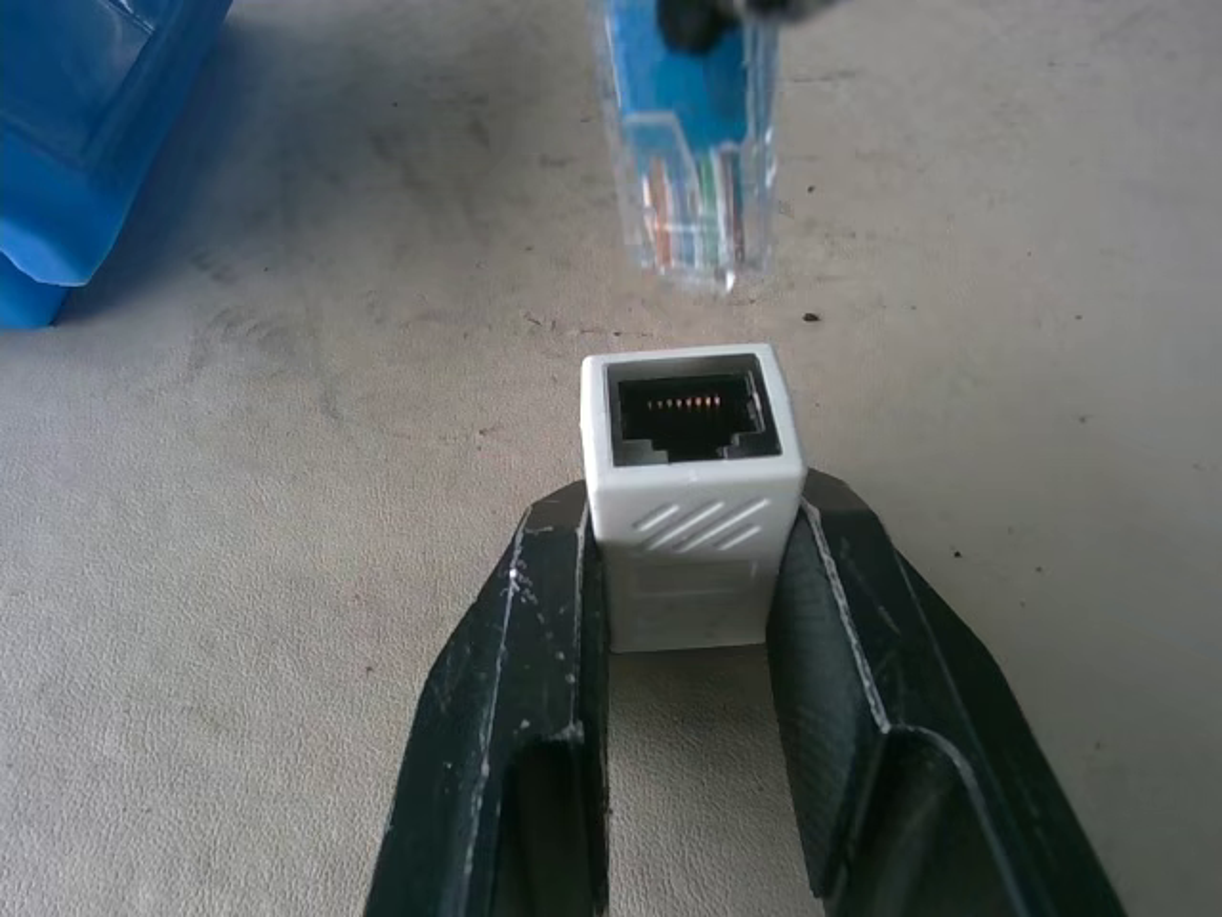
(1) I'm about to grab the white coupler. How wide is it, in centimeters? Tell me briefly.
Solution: Somewhere near 2.0 cm.
